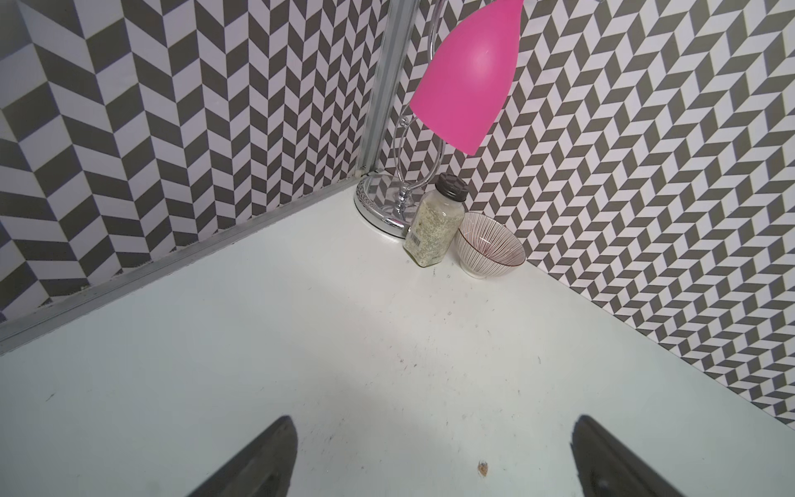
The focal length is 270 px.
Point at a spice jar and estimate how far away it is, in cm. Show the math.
Pixel: (440, 211)
Edges: (417, 210), (456, 229)
Apparent size = √((456 − 417)² + (229 − 210)²) = 43 px
Real size ≈ 5.6 cm
Depth = focal length × real size / apparent size = 270 × 5.6 / 43 = 35.2 cm
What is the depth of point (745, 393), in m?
0.547
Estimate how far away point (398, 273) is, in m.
0.370
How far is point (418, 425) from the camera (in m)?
0.247
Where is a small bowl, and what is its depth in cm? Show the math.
Pixel: (487, 233)
Edges: (455, 234), (519, 265)
Apparent size = √((519 − 455)² + (265 − 234)²) = 71 px
Real size ≈ 10.8 cm
Depth = focal length × real size / apparent size = 270 × 10.8 / 71 = 41.1 cm
